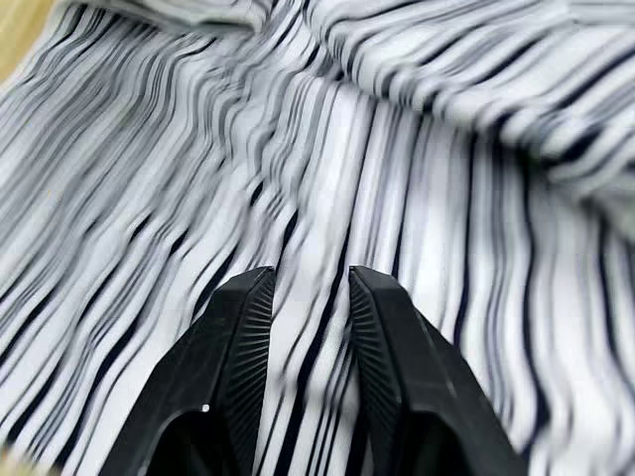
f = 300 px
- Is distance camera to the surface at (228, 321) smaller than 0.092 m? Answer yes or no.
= yes
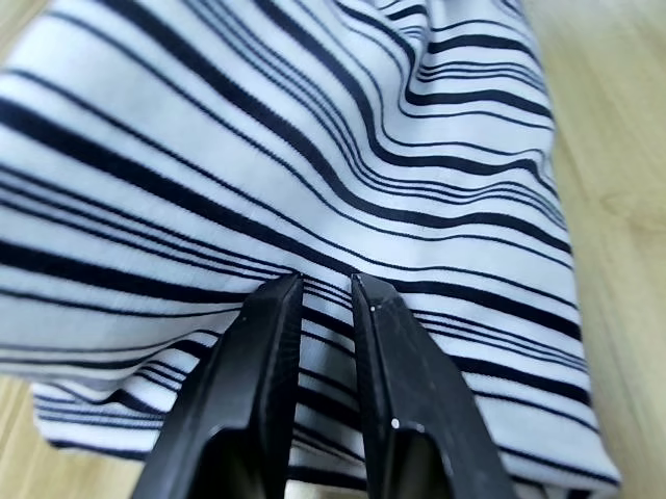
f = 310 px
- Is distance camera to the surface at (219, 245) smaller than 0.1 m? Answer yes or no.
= yes
